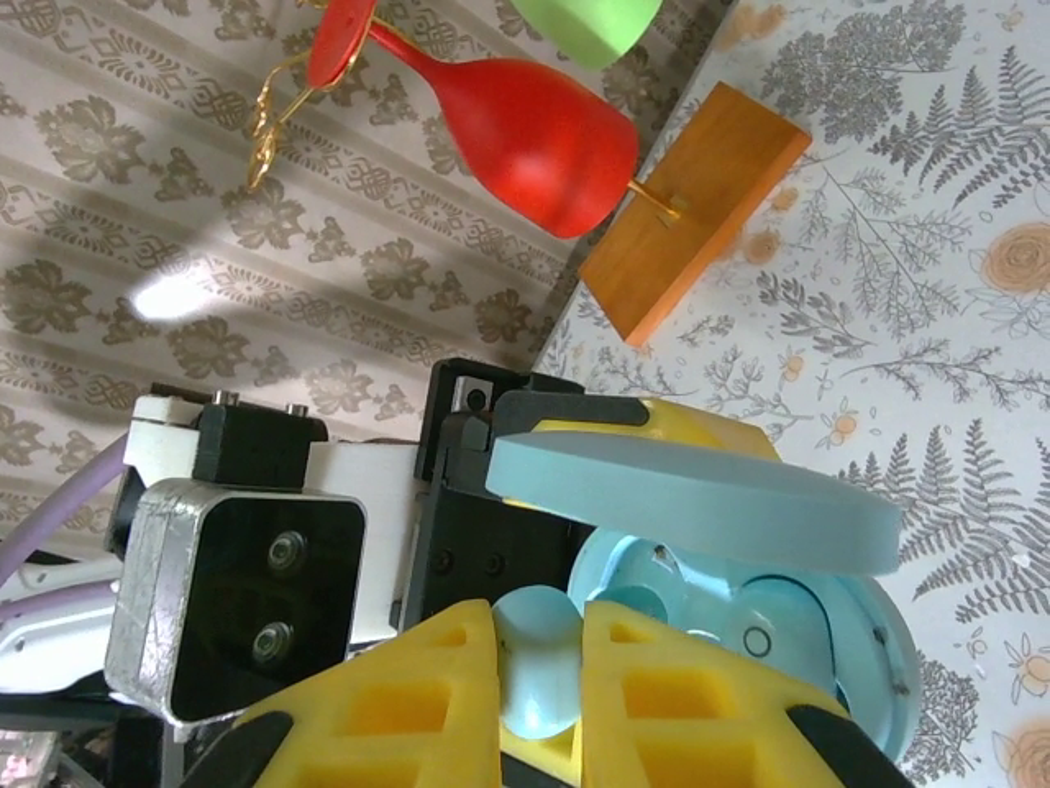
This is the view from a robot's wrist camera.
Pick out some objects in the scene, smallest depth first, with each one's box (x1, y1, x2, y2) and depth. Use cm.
1. wooden block: [581, 84, 810, 346]; 51.6 cm
2. gold metal hook: [627, 179, 682, 223]; 55.0 cm

